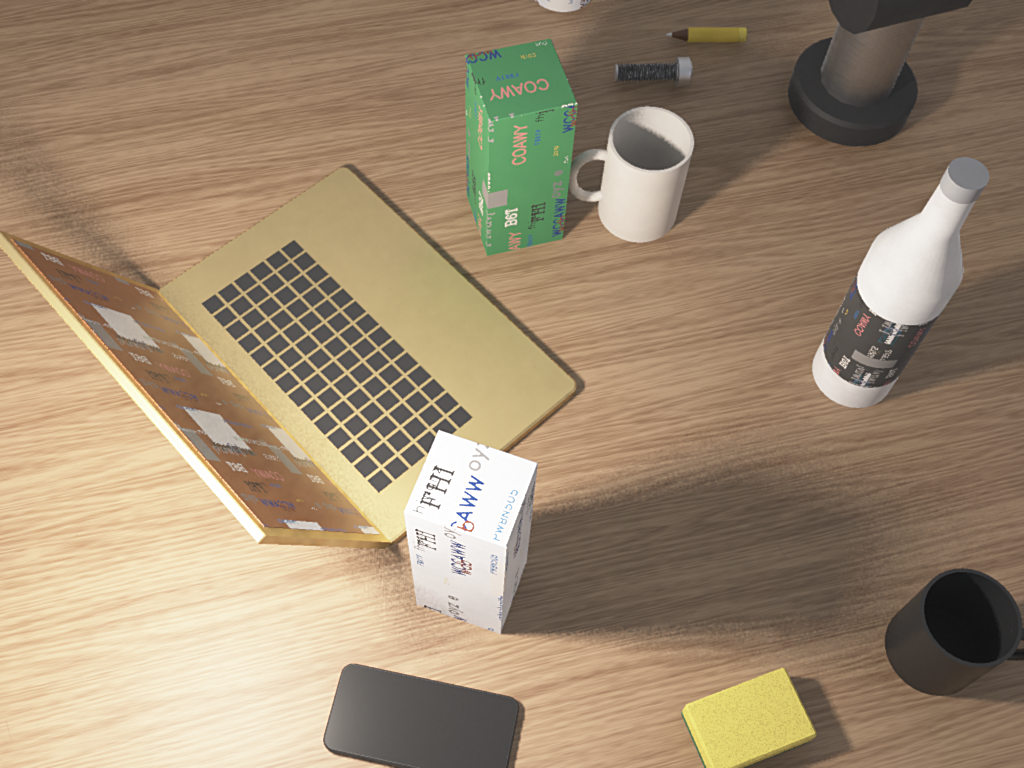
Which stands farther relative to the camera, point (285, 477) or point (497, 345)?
point (497, 345)

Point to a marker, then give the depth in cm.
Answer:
[711,34], 131.0 cm

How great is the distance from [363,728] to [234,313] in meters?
0.412

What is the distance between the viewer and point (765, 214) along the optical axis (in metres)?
1.213

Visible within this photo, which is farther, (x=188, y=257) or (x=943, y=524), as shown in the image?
(x=188, y=257)

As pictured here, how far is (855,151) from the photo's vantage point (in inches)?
49.44

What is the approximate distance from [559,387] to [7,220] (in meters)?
0.579

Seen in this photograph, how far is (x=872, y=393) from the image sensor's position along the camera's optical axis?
42.74 inches

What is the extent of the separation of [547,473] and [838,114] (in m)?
0.503

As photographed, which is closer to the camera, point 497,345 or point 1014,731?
point 1014,731

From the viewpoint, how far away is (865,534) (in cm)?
105.0

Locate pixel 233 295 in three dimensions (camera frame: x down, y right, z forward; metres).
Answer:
(-0.085, -0.267, 1.133)

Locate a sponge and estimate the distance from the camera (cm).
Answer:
(748, 722), 94.4 cm

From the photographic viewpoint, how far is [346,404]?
108.2 centimetres

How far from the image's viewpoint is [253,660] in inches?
38.63

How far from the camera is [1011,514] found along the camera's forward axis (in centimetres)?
106.3

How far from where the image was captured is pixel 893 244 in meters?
0.941

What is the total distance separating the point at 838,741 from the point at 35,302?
0.831 meters

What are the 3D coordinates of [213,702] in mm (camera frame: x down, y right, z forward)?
(259, -243, 964)
